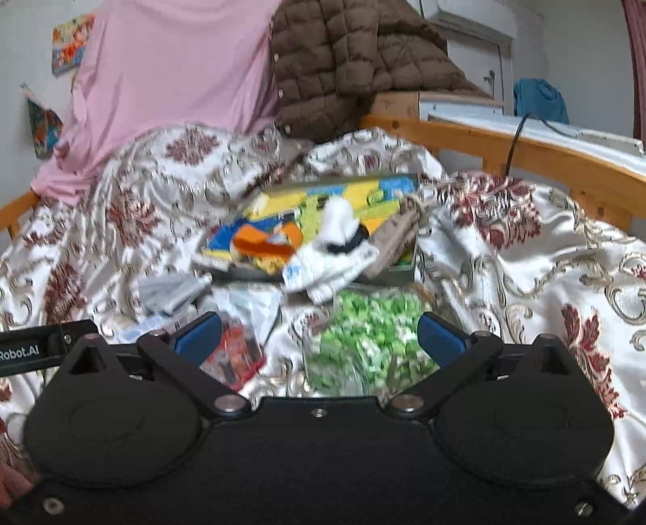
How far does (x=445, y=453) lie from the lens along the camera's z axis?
0.142 feet

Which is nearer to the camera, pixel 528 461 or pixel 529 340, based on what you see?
pixel 528 461

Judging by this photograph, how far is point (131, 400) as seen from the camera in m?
0.050

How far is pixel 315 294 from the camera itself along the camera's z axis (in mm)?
461

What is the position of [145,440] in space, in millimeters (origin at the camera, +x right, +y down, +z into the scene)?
(-34, 34, 41)

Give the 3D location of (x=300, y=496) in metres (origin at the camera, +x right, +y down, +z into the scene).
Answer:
(-0.004, 0.037, 0.036)

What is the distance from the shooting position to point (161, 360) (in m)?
0.071

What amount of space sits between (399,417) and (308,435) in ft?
0.064

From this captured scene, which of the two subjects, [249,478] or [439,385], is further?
[439,385]

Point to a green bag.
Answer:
(372, 339)

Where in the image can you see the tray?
[400, 269]

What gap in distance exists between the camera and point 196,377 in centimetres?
6.6

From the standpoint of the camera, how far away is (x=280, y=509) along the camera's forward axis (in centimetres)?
3.3

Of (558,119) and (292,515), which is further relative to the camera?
(558,119)

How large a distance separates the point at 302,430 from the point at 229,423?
0.049ft

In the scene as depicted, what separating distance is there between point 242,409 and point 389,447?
1.22 inches

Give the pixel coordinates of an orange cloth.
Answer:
[265, 240]

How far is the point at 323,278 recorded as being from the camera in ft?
1.512

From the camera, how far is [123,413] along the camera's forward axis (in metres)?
0.046

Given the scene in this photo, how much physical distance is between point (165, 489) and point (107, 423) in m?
0.021
